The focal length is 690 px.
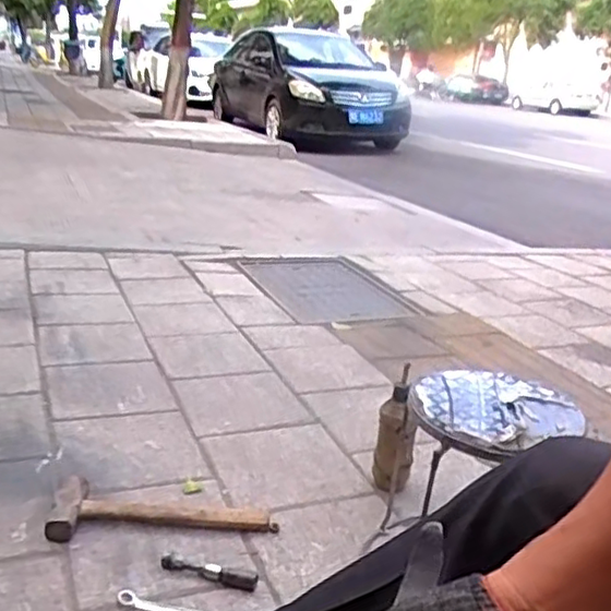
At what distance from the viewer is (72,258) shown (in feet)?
7.075

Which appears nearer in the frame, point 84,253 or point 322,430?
point 322,430

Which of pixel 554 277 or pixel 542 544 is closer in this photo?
pixel 542 544

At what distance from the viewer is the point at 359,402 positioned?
4.797ft

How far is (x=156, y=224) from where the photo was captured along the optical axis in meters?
2.854

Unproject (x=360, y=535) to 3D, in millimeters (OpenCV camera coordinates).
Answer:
(83, 347, 1051)

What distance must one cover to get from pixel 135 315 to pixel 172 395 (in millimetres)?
430

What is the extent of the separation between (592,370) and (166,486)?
1.158 metres

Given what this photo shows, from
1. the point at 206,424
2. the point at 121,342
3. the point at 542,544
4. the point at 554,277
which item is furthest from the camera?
the point at 554,277

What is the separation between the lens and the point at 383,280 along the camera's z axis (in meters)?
2.367

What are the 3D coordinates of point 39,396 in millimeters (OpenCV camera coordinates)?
(-517, 177, 1351)

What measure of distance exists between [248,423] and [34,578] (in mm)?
517

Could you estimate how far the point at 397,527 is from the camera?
1.055 meters

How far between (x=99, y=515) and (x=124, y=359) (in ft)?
1.852

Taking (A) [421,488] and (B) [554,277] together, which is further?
(B) [554,277]

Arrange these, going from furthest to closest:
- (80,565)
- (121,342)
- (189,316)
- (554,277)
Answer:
(554,277), (189,316), (121,342), (80,565)

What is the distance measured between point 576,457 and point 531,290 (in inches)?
74.72

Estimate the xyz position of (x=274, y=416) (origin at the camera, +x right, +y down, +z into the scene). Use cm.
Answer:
(-6.2, 22.0, 137.9)

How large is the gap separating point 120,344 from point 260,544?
733mm

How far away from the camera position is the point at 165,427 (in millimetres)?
1295

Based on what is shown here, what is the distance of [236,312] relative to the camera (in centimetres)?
191.3

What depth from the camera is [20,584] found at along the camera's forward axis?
2.893 feet

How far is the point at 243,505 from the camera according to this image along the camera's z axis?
3.574ft
